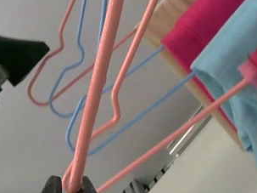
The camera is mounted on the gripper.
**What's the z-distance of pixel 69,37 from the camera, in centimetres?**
68.4 cm

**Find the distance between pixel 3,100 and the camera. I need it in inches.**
27.5 in

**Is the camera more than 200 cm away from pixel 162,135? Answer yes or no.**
no

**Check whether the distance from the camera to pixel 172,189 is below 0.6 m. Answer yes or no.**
no

